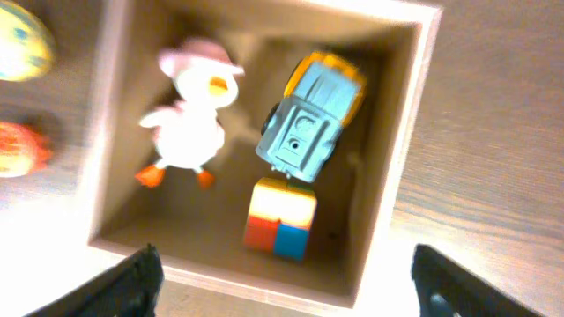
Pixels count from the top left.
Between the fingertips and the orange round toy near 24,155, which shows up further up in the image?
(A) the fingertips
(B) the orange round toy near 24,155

B

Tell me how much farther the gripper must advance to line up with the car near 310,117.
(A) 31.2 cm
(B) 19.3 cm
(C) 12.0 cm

C

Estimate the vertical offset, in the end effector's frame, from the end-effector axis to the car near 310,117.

up by 1.4 cm

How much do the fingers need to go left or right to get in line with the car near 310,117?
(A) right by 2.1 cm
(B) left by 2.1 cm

A

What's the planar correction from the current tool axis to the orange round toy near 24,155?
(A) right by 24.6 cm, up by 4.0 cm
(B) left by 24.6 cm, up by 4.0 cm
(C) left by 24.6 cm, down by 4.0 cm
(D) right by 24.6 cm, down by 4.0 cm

C

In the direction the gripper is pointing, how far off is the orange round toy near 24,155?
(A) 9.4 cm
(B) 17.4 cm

B

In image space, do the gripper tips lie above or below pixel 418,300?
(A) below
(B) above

B

